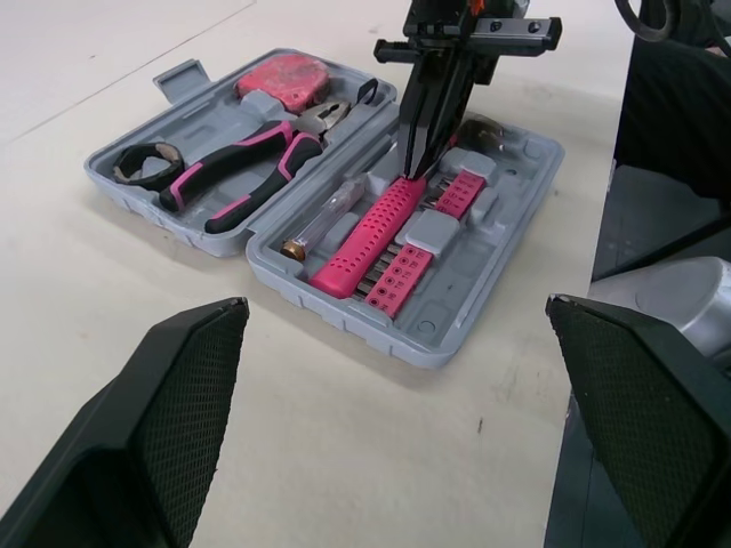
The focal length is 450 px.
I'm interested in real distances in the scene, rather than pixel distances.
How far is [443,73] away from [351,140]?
0.08 metres

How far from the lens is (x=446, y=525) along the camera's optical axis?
163mm

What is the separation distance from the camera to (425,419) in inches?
7.38

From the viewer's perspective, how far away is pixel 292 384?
7.67 inches

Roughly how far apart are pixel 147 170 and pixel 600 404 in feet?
0.89

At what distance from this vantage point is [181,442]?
0.07 m

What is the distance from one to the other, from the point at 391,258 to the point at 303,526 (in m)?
0.13

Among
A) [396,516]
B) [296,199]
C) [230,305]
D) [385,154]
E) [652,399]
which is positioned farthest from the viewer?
[385,154]

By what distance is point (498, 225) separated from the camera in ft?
0.82

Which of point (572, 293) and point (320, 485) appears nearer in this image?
point (320, 485)

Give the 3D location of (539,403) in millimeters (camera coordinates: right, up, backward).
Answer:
(77, -56, -194)

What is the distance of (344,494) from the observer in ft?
0.55

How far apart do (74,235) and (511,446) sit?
0.25 meters

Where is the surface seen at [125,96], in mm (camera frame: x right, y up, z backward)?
(-185, 139, -350)

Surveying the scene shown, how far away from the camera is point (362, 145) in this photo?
0.29 metres

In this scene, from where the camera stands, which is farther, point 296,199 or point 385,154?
point 385,154

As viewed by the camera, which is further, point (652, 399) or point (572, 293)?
point (572, 293)

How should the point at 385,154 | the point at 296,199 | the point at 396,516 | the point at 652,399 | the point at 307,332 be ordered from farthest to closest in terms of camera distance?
the point at 385,154
the point at 296,199
the point at 307,332
the point at 396,516
the point at 652,399

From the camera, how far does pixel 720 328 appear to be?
294mm

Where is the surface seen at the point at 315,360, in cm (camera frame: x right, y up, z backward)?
(-2.1, -3.8, -20.3)

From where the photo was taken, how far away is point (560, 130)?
33.6cm

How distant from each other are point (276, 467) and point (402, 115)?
0.19 metres

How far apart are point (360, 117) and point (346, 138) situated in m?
0.03
